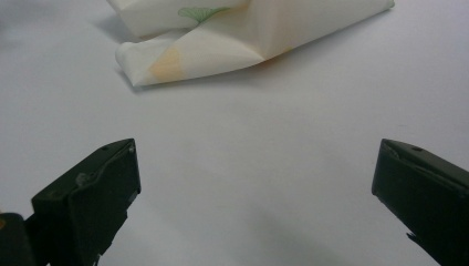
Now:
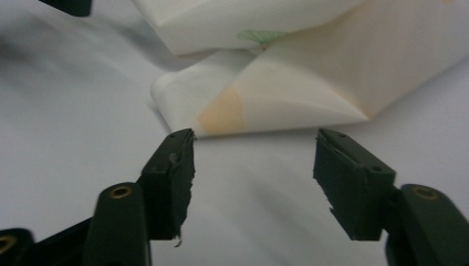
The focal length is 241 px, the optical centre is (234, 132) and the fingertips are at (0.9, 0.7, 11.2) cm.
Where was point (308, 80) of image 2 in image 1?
[228, 40]
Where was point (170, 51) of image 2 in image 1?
[134, 34]
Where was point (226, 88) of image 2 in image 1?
[168, 46]
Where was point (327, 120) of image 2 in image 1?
[241, 65]
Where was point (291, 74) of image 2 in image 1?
[217, 37]
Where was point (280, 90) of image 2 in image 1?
[208, 47]
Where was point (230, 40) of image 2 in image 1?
[175, 19]
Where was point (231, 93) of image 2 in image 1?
[172, 49]
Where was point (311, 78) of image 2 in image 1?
[230, 39]
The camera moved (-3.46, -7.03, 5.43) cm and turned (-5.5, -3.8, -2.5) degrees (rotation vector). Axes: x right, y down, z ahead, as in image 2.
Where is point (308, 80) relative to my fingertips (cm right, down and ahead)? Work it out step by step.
Match in image 1: (228, 40)
Lens distortion: small
With the camera's turn undone = (228, 40) rotated by (5.5, 3.8, 2.5) degrees = (249, 12)
Parallax in y = 12 - 80 = -68 px
Pixels from centre = 12 - 132 = -120 px
Depth = (focal length * move down - pixels from centre * move ahead) / parallax = (241 * (-7.03) - (-120) * 5.43) / (-68) = (-1694.23 - (-651.6)) / (-68) = -1042.63 / (-68) = 15.3 cm
Right of the camera = (x - centre x) * depth / focal length = (308 - 234) * 15.3 / 241 = 4.7 cm
Down from the camera = (y - centre y) * depth / focal length = (80 - 132) * 15.3 / 241 = -3.3 cm
From the fingertips = (right, down, depth) - fingertips = (4.7, -3.3, 15.3) - (0.9, 0.7, 11.2) = (3.8, -4.0, 4.1) cm
Is that point where the fingertips would close? no
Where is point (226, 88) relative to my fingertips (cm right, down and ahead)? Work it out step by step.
Match in image 1: (168, 46)
Lens distortion: small
With the camera's turn undone = (168, 46) rotated by (5.5, 3.8, 2.5) degrees = (187, 18)
Parallax in y = 18 - 88 = -70 px
Pixels from centre = 18 - 132 = -114 px
Depth = (focal length * move down - pixels from centre * move ahead) / parallax = (241 * (-7.03) - (-114) * 5.43) / (-70) = (-1694.23 - (-619.02)) / (-70) = -1075.21 / (-70) = 15.4 cm
Right of the camera = (x - centre x) * depth / focal length = (226 - 234) * 15.4 / 241 = -0.5 cm
Down from the camera = (y - centre y) * depth / focal length = (88 - 132) * 15.4 / 241 = -2.8 cm
From the fingertips = (right, down, depth) - fingertips = (-0.5, -2.8, 15.4) - (0.9, 0.7, 11.2) = (-1.4, -3.5, 4.2) cm
Is that point where the fingertips would close? no
